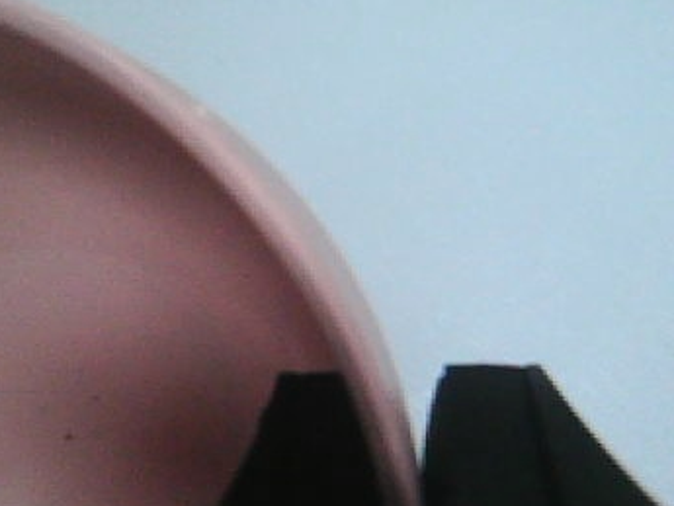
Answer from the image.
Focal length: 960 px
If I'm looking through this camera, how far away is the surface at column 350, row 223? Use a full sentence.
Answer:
The estimated depth of the surface at column 350, row 223 from the camera is 43.5 centimeters.
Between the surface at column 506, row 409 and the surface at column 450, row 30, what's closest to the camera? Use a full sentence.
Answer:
Between the surface at column 450, row 30 and the surface at column 506, row 409, the nearer to the camera turns out to be the surface at column 506, row 409.
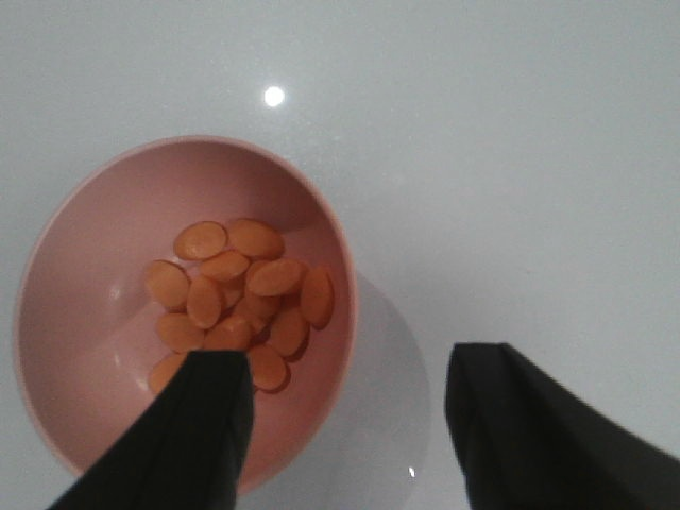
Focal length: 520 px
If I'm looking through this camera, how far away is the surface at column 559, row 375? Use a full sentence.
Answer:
The estimated depth of the surface at column 559, row 375 from the camera is 22.1 centimeters.
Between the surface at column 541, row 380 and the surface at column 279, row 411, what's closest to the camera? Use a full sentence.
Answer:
Between the surface at column 279, row 411 and the surface at column 541, row 380, the nearer to the camera turns out to be the surface at column 541, row 380.
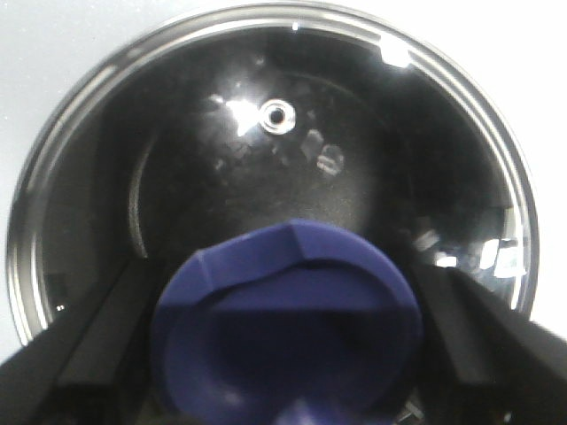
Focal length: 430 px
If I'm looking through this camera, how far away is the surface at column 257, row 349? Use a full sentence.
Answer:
The estimated depth of the surface at column 257, row 349 from the camera is 9.0 centimeters.
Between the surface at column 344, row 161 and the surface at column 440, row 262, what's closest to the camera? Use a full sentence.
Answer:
Between the surface at column 440, row 262 and the surface at column 344, row 161, the nearer to the camera turns out to be the surface at column 440, row 262.
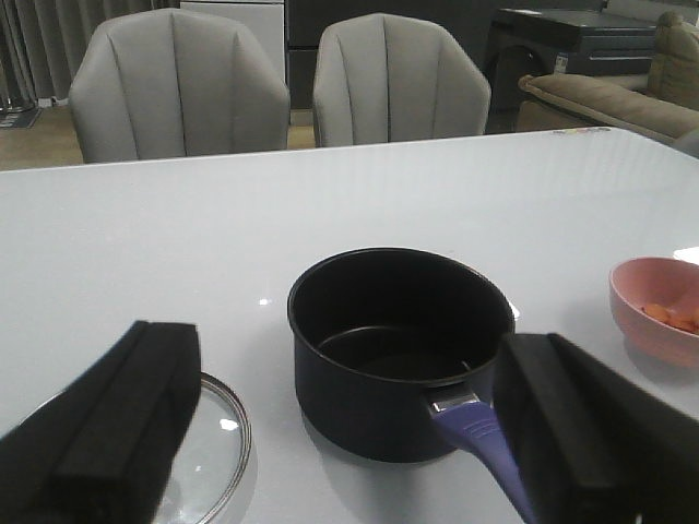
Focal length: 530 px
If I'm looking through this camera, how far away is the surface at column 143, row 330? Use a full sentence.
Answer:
The estimated depth of the surface at column 143, row 330 from the camera is 10.0 centimeters.
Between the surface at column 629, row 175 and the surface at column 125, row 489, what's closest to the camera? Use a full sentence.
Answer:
Between the surface at column 125, row 489 and the surface at column 629, row 175, the nearer to the camera turns out to be the surface at column 125, row 489.
